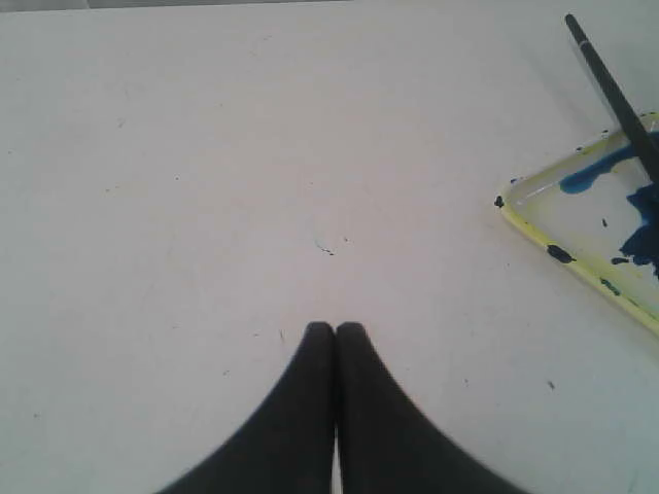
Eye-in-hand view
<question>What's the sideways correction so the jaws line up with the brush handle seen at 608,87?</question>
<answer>The left/right gap between the gripper fingers and the brush handle seen at 608,87 measures 8.9 in right.</answer>
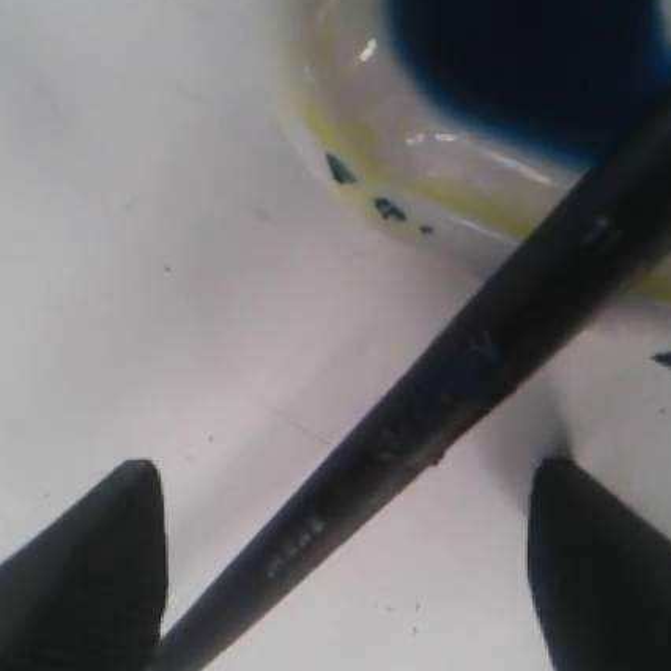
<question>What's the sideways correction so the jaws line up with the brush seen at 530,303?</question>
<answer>The left/right gap between the gripper fingers and the brush seen at 530,303 measures 0.8 in right.</answer>
